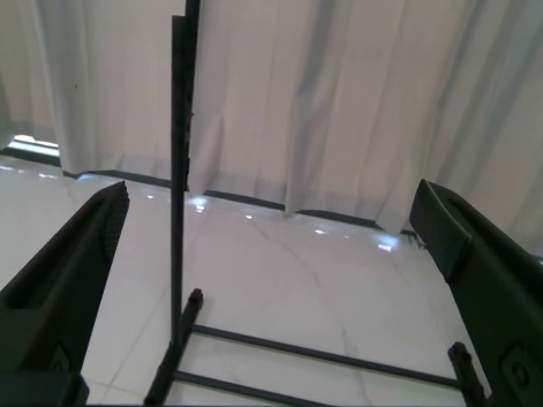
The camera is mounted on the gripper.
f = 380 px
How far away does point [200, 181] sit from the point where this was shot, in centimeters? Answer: Approx. 150.5 centimeters
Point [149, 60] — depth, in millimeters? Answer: Approx. 1325 millimeters
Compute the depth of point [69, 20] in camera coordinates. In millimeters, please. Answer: Approx. 1222 millimeters
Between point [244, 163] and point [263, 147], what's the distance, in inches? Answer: Approx. 4.1 inches
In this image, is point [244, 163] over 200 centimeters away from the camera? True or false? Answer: False
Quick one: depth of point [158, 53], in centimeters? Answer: Approx. 130.7 centimeters
